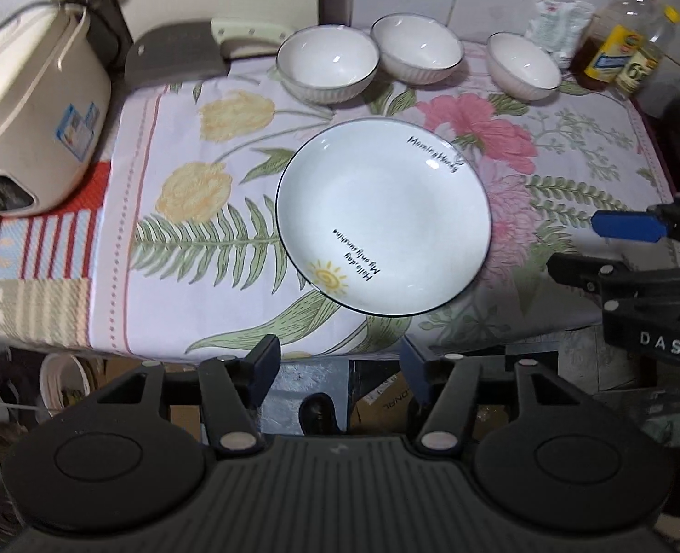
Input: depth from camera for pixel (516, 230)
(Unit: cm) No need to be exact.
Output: Close to 36 centimetres.
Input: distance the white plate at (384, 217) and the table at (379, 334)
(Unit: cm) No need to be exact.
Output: Somewhere around 11 centimetres.
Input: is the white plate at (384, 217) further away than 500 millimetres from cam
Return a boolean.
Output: false
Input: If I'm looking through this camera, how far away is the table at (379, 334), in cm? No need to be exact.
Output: I'd estimate 33 centimetres.
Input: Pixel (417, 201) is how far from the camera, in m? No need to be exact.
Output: Somewhere near 0.34 metres.
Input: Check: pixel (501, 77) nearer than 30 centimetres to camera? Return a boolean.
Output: false
